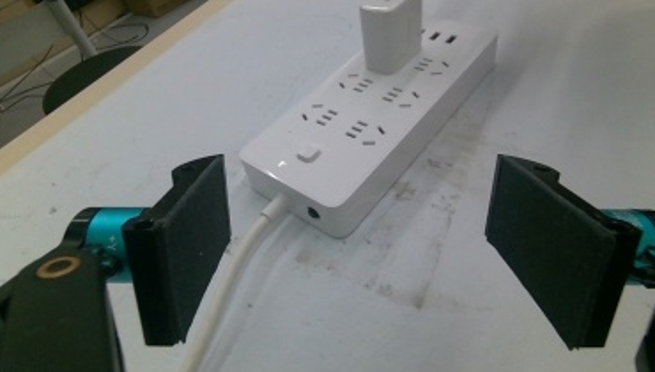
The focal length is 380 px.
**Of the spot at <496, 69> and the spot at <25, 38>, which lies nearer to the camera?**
spot at <496, 69>

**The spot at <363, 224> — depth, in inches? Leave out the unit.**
9.1

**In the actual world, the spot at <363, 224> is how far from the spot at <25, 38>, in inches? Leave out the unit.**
88.0

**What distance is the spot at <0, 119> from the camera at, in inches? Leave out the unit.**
79.1

